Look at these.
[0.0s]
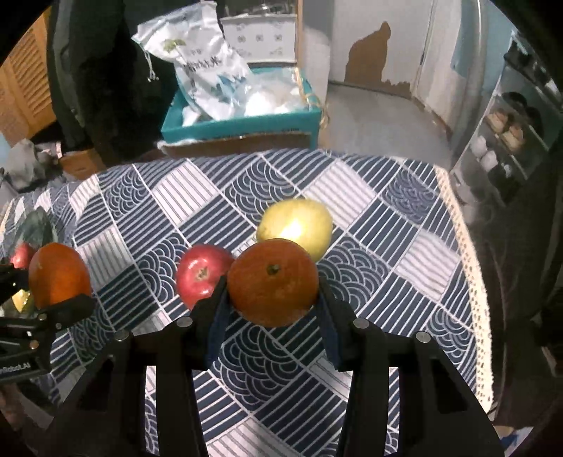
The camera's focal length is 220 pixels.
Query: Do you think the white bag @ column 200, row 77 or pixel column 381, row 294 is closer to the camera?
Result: Pixel column 381, row 294 is the nearer one.
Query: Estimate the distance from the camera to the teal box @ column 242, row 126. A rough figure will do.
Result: 41 cm.
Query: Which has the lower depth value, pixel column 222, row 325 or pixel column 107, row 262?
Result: The nearer one is pixel column 222, row 325.
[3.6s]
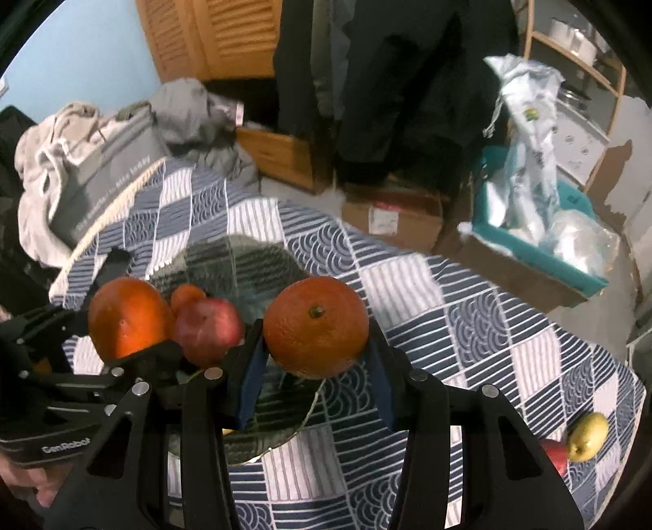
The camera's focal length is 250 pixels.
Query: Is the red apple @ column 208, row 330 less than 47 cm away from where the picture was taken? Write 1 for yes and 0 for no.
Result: 1
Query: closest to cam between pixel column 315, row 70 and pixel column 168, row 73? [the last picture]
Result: Pixel column 315, row 70 is the nearer one.
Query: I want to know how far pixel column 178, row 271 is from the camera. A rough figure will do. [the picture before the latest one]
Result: Approximately 18 cm.
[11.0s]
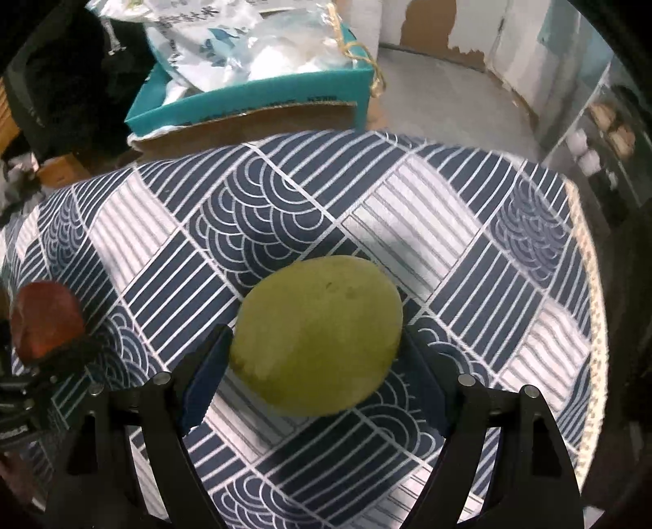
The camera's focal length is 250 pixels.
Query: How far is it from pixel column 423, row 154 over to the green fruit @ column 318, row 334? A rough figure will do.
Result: Roughly 14 cm.
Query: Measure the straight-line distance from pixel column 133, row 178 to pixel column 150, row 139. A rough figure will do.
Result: Straight line: 19 cm.
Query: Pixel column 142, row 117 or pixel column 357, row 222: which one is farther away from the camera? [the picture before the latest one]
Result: My answer is pixel column 357, row 222.
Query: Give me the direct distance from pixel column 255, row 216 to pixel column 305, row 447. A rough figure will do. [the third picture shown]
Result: About 14 cm.
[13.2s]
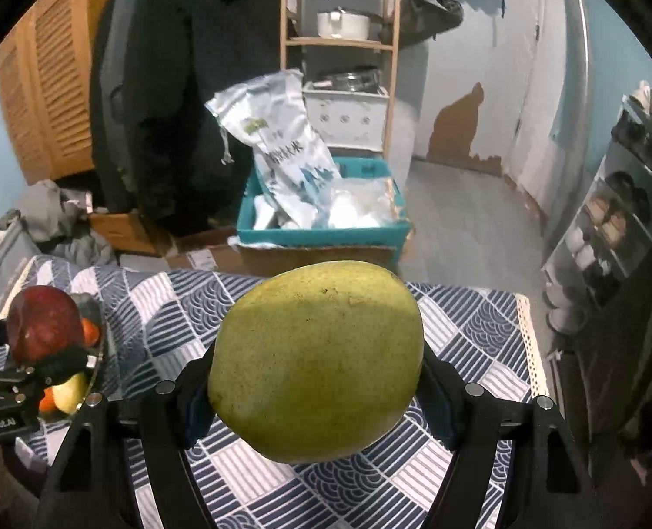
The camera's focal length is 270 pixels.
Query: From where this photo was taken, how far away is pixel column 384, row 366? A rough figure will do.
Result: The camera is 8 cm from pixel column 384, row 366.
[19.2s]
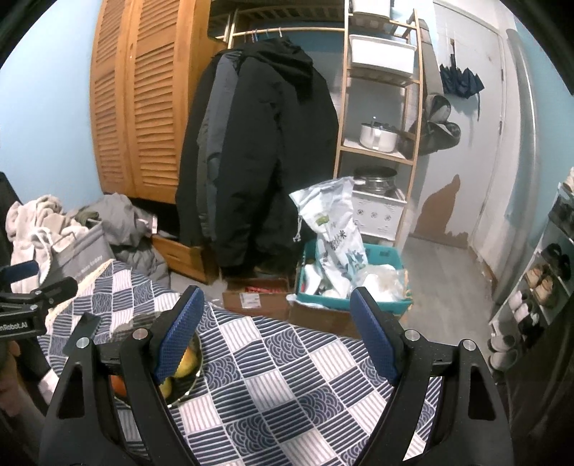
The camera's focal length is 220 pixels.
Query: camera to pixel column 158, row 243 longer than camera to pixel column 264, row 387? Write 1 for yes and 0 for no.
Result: 1
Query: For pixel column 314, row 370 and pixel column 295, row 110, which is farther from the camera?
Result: Pixel column 295, row 110 sits farther back.
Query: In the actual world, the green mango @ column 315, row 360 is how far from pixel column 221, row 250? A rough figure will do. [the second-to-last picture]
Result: Best guess: 75 cm.
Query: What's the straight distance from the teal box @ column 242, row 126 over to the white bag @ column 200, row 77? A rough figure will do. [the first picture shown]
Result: I'd say 17 cm.
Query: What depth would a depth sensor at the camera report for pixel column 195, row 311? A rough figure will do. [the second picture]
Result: Pixel column 195, row 311 sits about 22 cm away.
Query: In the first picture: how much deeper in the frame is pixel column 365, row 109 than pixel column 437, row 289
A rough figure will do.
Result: Depth difference is 90 cm.
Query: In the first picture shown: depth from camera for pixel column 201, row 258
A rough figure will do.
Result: 18 cm, roughly.
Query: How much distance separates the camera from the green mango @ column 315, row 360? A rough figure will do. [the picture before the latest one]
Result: 8 cm or so.
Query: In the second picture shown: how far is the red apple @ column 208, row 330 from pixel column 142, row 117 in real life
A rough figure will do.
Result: roughly 49 cm
